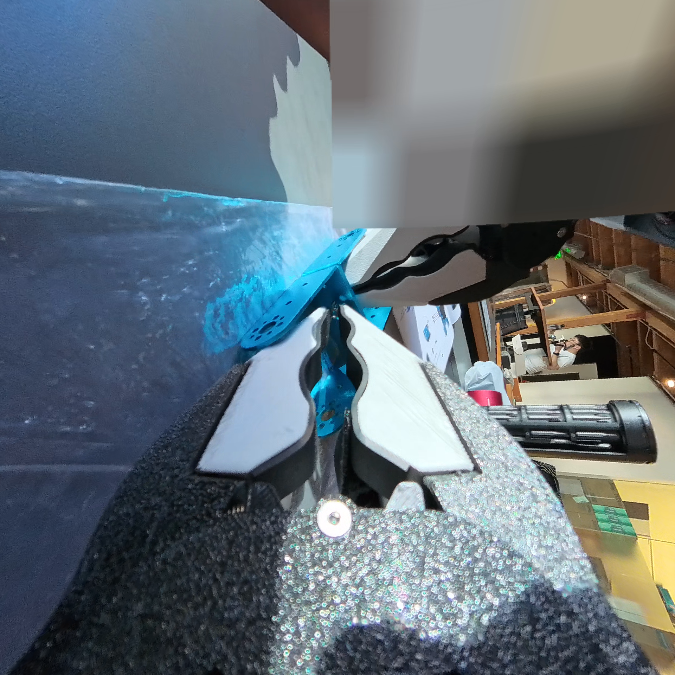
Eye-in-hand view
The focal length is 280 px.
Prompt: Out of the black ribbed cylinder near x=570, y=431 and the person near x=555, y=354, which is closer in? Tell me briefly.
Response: The black ribbed cylinder.

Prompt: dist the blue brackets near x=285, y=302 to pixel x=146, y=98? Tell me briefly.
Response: About 8.7 cm.

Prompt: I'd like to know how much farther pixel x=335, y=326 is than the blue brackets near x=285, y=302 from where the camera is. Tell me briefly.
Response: It's 2.7 cm deeper.

